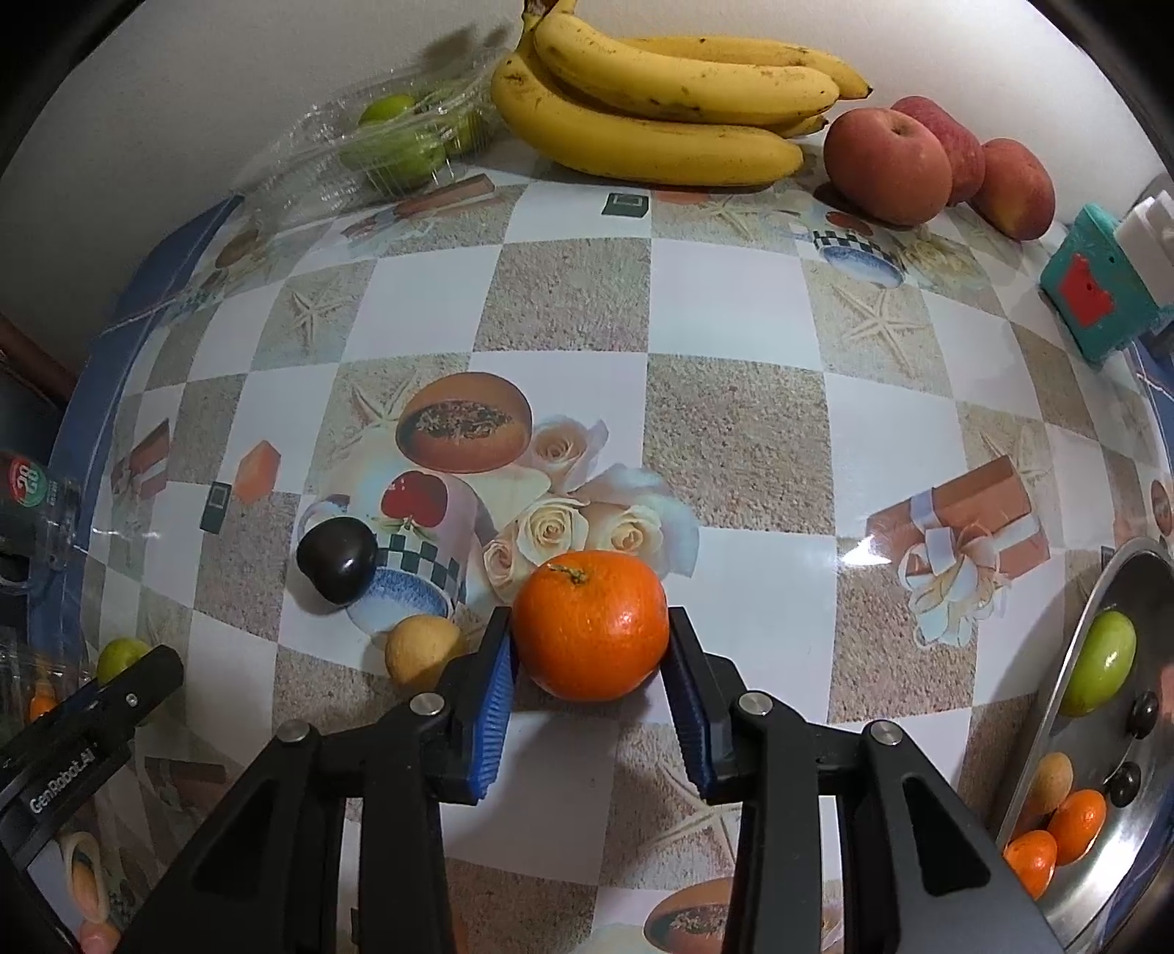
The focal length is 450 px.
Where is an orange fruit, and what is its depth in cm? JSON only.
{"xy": [588, 621], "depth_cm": 9.8}
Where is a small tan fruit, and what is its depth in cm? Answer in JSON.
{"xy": [422, 643], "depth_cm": 11.7}
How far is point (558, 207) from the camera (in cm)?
18.4
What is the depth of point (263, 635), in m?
0.143
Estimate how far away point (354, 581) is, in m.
0.129
